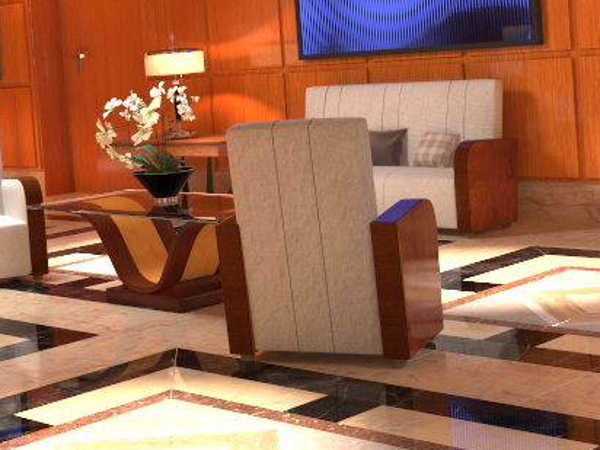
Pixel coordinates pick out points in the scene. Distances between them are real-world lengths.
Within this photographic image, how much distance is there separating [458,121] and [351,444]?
15.1 ft

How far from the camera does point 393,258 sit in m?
4.87

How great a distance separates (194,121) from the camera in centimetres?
1047

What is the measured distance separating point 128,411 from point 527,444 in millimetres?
1399

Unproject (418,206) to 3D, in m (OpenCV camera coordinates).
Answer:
(0.46, -0.08, 5.12)

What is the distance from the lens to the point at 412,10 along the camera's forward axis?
883 cm

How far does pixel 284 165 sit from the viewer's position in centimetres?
491

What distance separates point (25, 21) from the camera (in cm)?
1180

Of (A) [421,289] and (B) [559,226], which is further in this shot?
(B) [559,226]

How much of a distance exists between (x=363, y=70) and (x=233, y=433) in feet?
17.4

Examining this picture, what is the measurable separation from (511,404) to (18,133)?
845cm

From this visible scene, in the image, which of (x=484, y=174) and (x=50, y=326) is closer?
(x=50, y=326)

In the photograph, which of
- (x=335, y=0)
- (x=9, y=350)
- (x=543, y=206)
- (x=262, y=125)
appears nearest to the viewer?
(x=262, y=125)

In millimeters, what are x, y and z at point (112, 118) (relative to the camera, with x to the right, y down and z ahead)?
(-1711, -969, 11703)

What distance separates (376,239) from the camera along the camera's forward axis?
4.87 meters

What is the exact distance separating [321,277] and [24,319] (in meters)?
1.97

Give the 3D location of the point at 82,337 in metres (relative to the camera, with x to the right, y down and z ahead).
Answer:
(-0.99, 0.51, 5.85)

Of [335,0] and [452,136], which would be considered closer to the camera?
[452,136]

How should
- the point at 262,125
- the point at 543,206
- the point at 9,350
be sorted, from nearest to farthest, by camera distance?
the point at 262,125
the point at 9,350
the point at 543,206

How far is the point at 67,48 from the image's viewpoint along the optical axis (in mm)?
11994

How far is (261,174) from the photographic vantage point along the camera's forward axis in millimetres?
4955

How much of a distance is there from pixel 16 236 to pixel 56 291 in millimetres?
475

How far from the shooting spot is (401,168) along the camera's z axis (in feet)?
27.8
